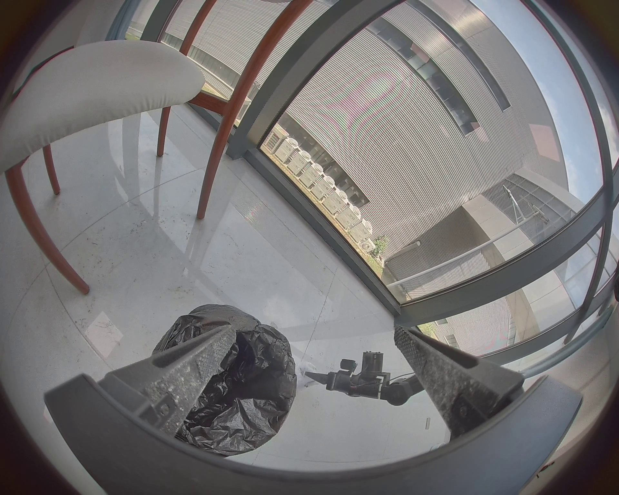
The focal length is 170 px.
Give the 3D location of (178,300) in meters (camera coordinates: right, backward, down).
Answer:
(-0.360, -0.379, 0.147)

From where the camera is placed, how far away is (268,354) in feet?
0.871

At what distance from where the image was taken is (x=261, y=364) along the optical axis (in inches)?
10.16

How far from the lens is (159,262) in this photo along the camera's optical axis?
390 mm

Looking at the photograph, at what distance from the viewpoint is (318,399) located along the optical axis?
50.4cm

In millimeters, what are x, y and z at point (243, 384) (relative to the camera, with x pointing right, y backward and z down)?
(-121, -244, 253)

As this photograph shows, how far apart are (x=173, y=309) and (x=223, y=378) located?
24.5 centimetres

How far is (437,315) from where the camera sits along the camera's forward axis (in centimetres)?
84.5

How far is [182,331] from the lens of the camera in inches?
7.61

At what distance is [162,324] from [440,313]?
1315 millimetres

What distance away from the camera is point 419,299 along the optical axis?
1.017 meters

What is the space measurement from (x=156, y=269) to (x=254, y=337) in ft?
1.251

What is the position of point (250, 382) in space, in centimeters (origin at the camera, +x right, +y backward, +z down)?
(-10.8, -24.9, 24.9)

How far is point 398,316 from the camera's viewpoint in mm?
1064

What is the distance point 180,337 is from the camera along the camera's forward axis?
7.34 inches
